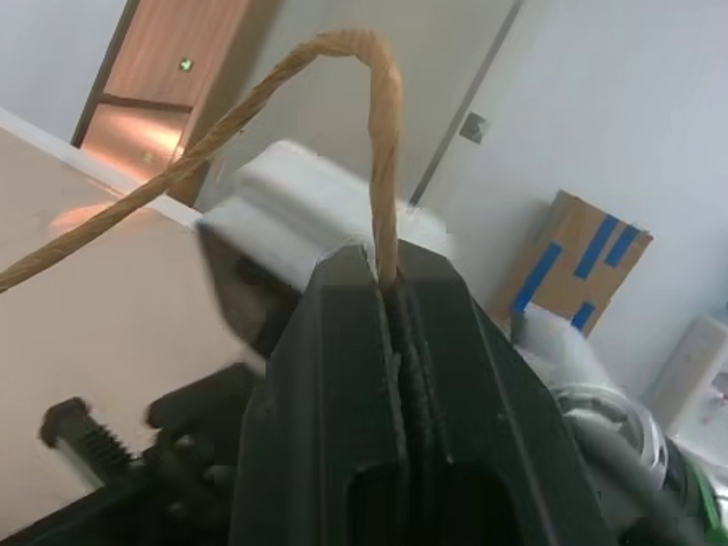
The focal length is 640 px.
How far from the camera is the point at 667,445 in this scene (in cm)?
25.1

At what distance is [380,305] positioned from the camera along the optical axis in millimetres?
73

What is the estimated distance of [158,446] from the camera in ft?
0.47

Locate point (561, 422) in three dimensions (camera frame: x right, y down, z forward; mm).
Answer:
(20, 15, 66)

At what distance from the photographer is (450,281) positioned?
0.254ft

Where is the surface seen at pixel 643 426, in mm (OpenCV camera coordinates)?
(100, 55, 237)

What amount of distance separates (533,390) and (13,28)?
1.02 meters

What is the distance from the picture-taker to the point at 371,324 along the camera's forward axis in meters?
0.07

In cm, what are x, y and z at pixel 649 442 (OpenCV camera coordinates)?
(10.1, 6.0, 23.4)

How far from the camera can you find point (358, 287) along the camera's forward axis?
0.246ft

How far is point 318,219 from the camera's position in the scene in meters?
0.12

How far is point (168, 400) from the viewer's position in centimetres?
14.9

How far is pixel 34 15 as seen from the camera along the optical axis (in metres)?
0.88
